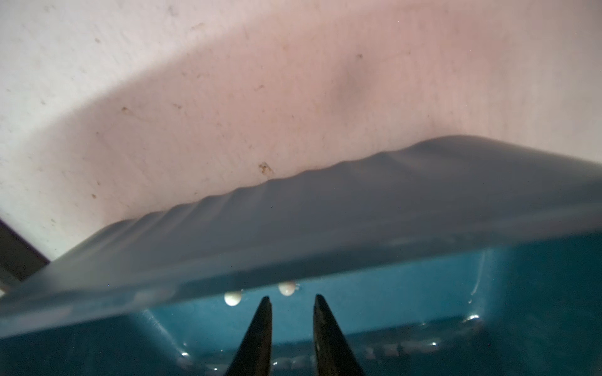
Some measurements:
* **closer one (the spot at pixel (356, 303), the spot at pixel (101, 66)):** spot at pixel (101, 66)
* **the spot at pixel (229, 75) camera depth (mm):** 83
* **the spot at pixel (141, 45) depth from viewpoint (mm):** 79
